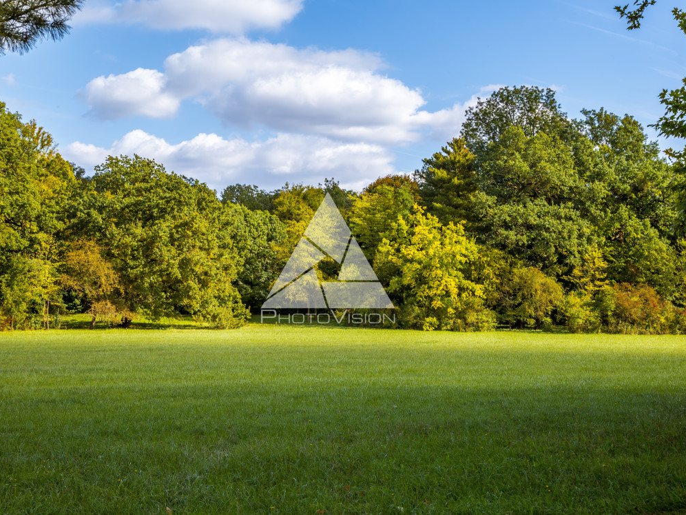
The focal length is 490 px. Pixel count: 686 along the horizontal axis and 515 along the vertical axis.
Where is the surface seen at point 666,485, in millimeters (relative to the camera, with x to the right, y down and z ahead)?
(2889, 2039, 4483)

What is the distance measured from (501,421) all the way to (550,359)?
31.1ft

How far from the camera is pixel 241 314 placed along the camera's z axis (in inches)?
1315

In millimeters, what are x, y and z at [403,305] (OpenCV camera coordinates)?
(4063, 3182, 32987)

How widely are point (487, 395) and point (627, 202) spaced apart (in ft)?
97.4

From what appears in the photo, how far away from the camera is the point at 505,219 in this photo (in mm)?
30877

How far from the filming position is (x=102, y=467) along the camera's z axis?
4.98 metres

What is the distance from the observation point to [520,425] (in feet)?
21.8

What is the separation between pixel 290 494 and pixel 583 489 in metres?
2.62

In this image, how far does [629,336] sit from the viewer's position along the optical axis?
86.4 feet

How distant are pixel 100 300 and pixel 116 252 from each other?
2.92 metres

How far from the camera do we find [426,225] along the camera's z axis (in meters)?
32.1

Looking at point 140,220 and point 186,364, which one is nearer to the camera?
point 186,364

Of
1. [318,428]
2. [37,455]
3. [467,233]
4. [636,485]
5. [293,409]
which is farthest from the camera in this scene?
[467,233]

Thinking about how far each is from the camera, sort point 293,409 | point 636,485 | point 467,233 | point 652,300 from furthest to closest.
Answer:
1. point 467,233
2. point 652,300
3. point 293,409
4. point 636,485

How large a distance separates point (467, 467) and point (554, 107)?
1702 inches

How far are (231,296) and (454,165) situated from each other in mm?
20141

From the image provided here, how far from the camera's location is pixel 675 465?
195 inches

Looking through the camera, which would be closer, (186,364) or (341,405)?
(341,405)

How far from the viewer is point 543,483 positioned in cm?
462

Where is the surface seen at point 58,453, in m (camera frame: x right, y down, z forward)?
(-3.19, 2.20, 5.41)

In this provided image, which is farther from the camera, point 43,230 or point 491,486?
point 43,230

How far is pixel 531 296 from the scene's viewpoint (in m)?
30.0
